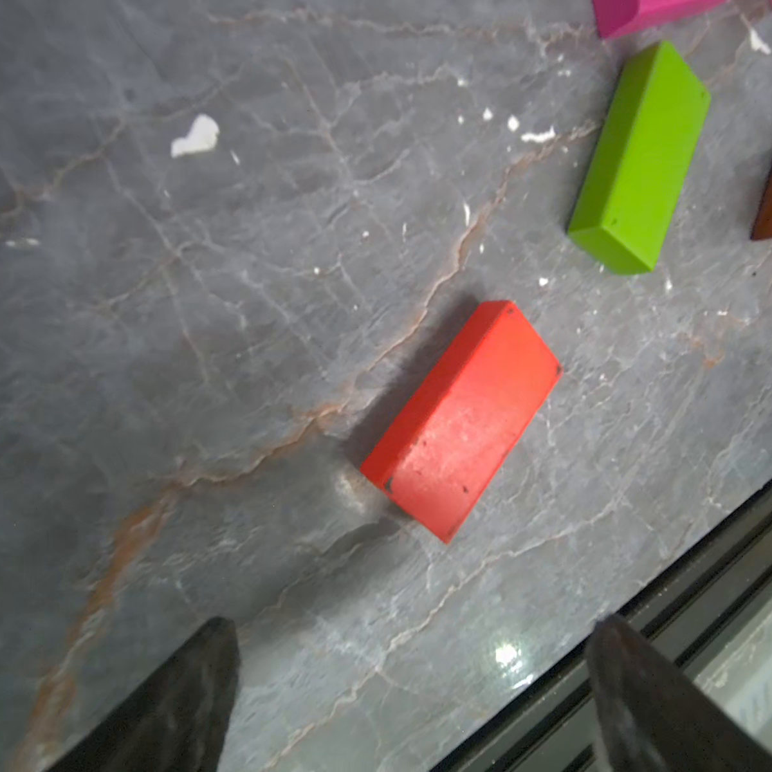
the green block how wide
~3 cm
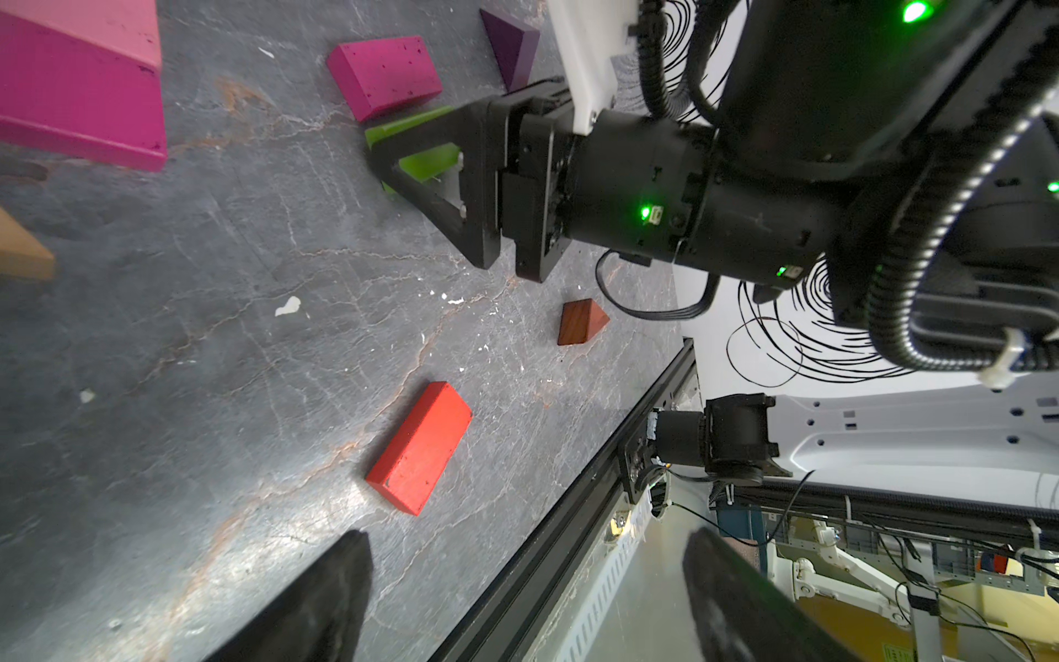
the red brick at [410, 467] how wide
~3 cm
